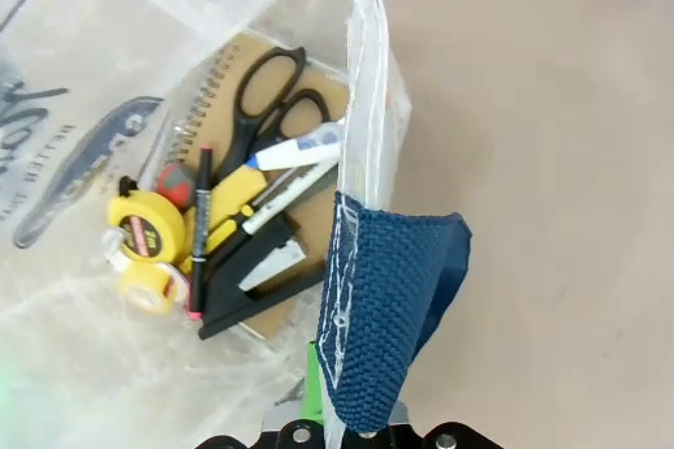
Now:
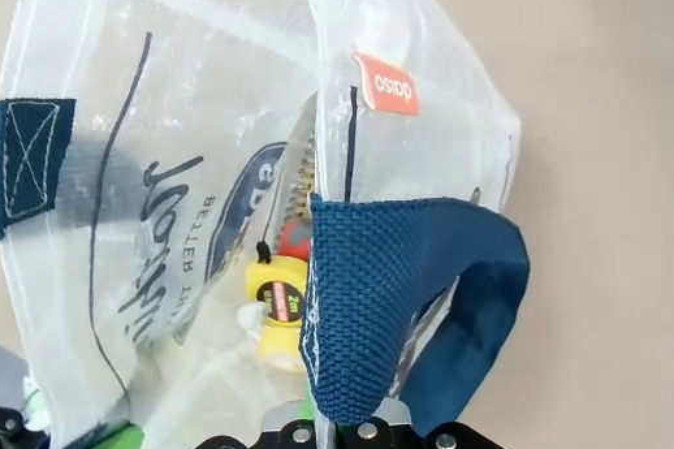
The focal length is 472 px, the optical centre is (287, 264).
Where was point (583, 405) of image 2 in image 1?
[451, 366]
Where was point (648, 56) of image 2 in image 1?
[548, 29]
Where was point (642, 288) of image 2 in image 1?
[517, 254]
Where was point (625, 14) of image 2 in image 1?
out of view
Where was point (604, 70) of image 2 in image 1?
[497, 37]
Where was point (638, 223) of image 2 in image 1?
[517, 189]
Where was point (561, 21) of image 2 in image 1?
out of view
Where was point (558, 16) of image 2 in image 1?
out of view
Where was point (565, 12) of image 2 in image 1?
out of view
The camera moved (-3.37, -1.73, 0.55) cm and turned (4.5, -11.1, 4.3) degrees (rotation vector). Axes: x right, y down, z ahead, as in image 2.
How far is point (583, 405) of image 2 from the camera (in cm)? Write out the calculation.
Match in image 1: (451, 366)
Lens distortion: too large to triangulate
Depth by eye ≈ 33.3 cm
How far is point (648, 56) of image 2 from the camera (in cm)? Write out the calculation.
Match in image 1: (548, 29)
Lens distortion: too large to triangulate
Depth by eye ≈ 25.7 cm
